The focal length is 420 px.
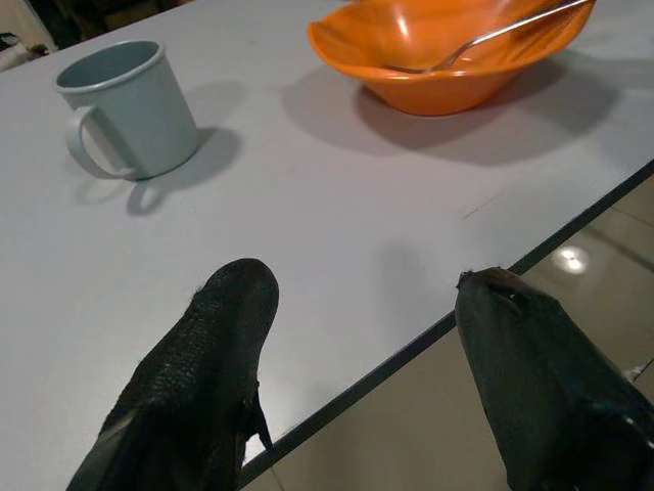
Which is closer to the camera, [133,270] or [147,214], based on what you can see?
[133,270]

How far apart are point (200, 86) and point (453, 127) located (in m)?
0.273

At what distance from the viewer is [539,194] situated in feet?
0.806

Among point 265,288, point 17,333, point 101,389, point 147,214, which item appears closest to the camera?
point 265,288

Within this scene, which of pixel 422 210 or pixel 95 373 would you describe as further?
pixel 422 210

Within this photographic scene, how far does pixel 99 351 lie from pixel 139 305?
3.2cm

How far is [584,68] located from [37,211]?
0.447 meters

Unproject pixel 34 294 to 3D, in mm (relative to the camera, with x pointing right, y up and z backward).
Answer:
(-194, -30, -270)

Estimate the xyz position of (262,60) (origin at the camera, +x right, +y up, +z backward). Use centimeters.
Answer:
(-7.4, 20.1, -44.6)

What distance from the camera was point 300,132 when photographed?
33.8 cm

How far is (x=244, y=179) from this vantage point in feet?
1.014

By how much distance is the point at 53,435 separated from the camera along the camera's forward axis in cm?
20.2

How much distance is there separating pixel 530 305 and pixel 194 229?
0.244 m

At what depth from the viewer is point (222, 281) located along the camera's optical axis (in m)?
0.085

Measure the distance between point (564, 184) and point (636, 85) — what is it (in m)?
0.120

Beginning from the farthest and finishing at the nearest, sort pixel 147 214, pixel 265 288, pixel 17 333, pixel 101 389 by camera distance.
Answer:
pixel 147 214
pixel 17 333
pixel 101 389
pixel 265 288

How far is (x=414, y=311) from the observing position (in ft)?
0.689

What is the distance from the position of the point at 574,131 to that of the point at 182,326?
292 millimetres

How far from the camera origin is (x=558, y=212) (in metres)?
0.235

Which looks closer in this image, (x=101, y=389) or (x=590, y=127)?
(x=101, y=389)

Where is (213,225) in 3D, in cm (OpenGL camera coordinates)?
(-7.9, 1.5, -28.1)

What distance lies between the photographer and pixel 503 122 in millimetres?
296

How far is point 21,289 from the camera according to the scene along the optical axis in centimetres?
27.6
